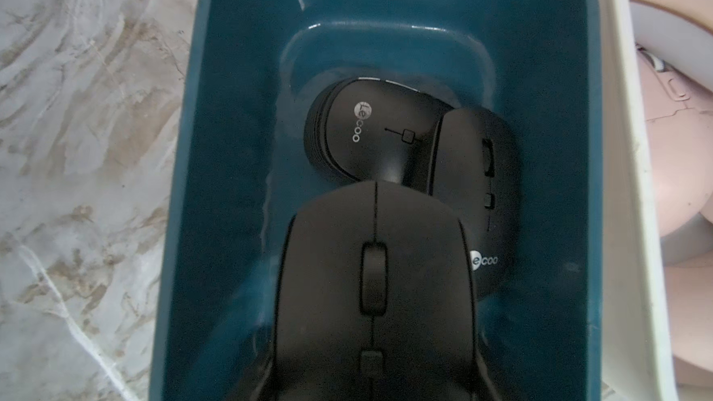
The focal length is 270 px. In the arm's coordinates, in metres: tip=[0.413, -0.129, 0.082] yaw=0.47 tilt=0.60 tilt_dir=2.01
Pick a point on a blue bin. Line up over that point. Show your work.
Blue bin: pixel (472, 22)
Going straight down, the gripper lands at: (361, 303)
Error right in the image: about 0.064 m
Error up in the image: about 0.150 m
Image right, in the arm's axes = (cos(yaw), sin(yaw)) = (cos(0.47), sin(0.47)) = (0.892, 0.453)
Image up, in the arm's axes = (-sin(yaw), cos(yaw)) = (-0.453, 0.892)
Move = error right * image right + error up * image up = 0.064 * (0.892, 0.453) + 0.150 * (-0.453, 0.892) = (-0.011, 0.163) m
Goal = tip + move = (0.413, -0.129) + (-0.011, 0.163) = (0.402, 0.034) m
Distance to move = sqrt((-0.011)^2 + 0.163^2) = 0.163 m
Already lined up (within 0.02 m)? 0.163 >= 0.02, so no
